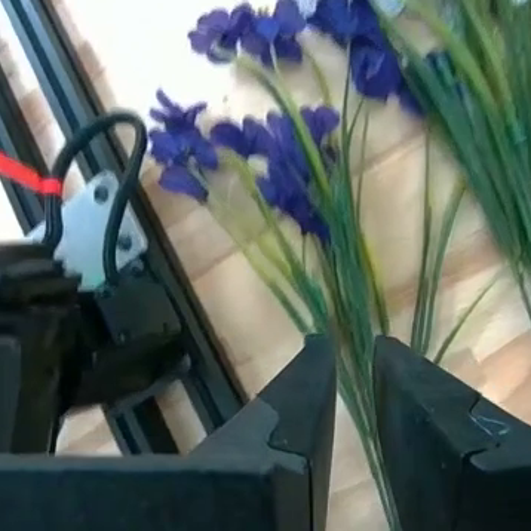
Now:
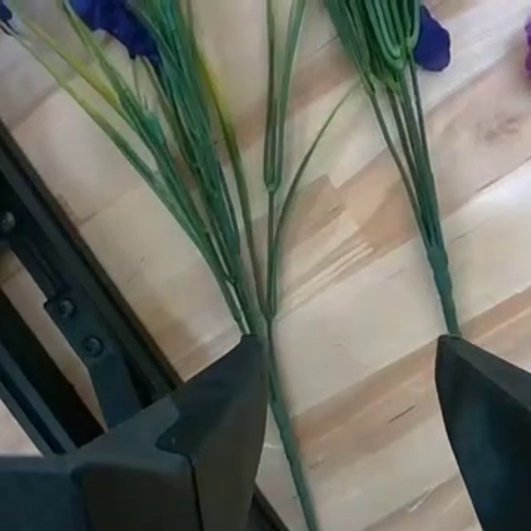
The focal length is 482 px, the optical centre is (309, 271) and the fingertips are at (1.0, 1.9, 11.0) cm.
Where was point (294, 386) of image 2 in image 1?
out of view
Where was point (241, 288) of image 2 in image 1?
[378, 444]
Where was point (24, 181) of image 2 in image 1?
[199, 327]
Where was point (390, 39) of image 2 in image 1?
out of view
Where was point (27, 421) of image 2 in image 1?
out of view
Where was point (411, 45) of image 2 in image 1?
out of view
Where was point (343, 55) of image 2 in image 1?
[492, 243]
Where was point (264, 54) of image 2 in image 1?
[420, 237]
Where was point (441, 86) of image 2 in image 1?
out of view
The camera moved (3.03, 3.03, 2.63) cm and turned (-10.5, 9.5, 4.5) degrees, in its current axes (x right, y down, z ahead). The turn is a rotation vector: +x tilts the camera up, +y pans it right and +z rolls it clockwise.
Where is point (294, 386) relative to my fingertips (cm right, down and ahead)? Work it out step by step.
In image 1: out of view, so can't triangulate
Estimated depth: about 22.8 cm
Right of the camera = (x - centre x) * depth / focal length = (294 - 309) * 22.8 / 482 = -0.7 cm
Down from the camera = (y - centre y) * depth / focal length = (386 - 271) * 22.8 / 482 = 5.4 cm
From the fingertips = (right, down, depth) - fingertips = (-0.7, 5.4, 22.8) - (1.0, 1.9, 11.0) = (-1.7, 3.5, 11.8) cm
Between the fingers? no
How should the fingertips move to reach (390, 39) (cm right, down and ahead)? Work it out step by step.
In image 1: out of view, so can't triangulate
Estimated depth: about 18.4 cm
Right of the camera = (x - centre x) * depth / focal length = (390 - 309) * 18.4 / 482 = 3.1 cm
Down from the camera = (y - centre y) * depth / focal length = (39 - 271) * 18.4 / 482 = -8.9 cm
From the fingertips = (right, down, depth) - fingertips = (3.1, -8.9, 18.4) - (1.0, 1.9, 11.0) = (2.1, -10.8, 7.4) cm
Between the fingers? no
